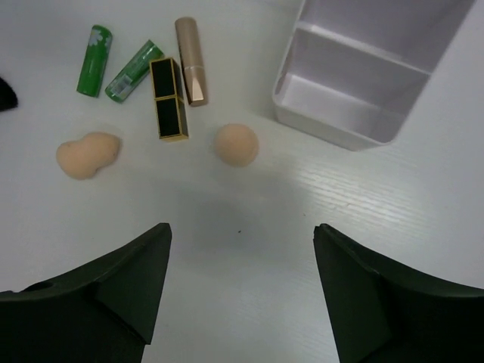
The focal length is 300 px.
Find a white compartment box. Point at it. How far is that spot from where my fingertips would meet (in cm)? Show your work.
Where the fingertips would meet: pixel (241, 228), depth ≈ 14.9 cm
White compartment box: pixel (355, 84), depth ≈ 24.6 cm
Forward = object depth - fingertip depth = 24.6 - 14.9 = 9.7 cm
Right of the fingertips ≈ 9.3 cm
Down from the fingertips ≈ -10.5 cm
Distance = √(forward² + right² + down²) = √(9.7² + 9.3² + (-10.5)²) = 17.1 cm
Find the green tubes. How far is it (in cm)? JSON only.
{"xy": [94, 61], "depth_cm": 28.9}
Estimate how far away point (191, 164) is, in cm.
29.6
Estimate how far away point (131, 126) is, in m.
0.301
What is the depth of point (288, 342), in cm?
29.1
